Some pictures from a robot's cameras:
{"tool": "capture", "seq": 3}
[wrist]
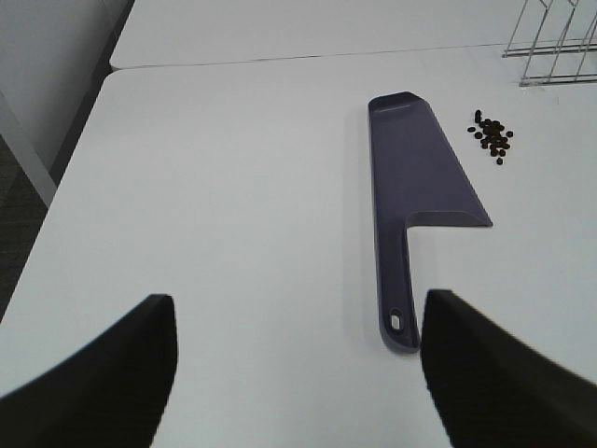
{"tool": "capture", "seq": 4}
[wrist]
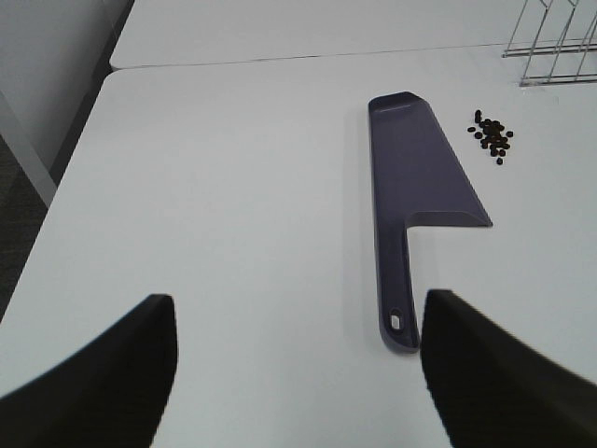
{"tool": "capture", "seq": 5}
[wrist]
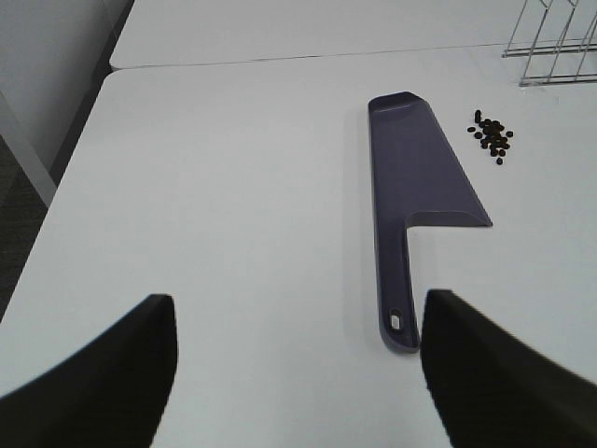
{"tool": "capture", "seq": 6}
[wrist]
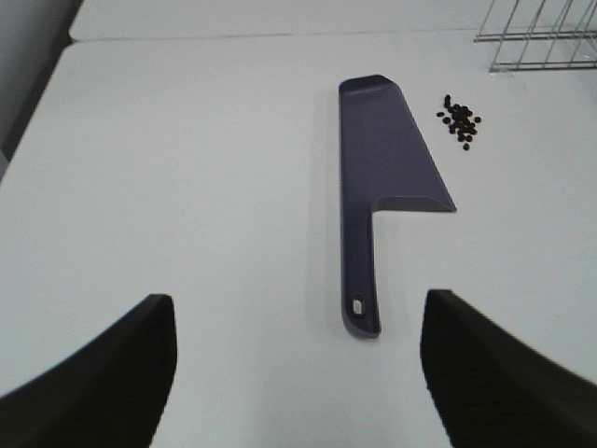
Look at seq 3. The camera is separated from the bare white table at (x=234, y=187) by 0.489 metres.
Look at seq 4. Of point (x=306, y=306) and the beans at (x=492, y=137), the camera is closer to point (x=306, y=306).
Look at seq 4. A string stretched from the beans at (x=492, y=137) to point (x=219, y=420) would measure 0.393 metres.
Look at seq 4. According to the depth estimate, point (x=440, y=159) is 0.484 metres from the camera.
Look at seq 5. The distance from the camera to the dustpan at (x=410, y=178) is 0.470 metres.
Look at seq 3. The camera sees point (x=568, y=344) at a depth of 0.360 metres.
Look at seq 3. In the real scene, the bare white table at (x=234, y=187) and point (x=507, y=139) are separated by 0.302 metres, point to point.
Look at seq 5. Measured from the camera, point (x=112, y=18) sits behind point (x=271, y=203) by 0.353 metres.
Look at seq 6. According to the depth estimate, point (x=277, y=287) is 0.391 metres from the camera.
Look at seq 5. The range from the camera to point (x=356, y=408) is 0.339 metres.
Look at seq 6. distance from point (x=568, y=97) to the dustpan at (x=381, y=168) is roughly 0.256 metres
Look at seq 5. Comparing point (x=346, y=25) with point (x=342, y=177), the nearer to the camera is point (x=342, y=177).
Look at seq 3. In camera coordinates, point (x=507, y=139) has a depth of 0.506 metres.
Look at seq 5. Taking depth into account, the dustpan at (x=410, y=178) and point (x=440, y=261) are 0.096 metres apart.
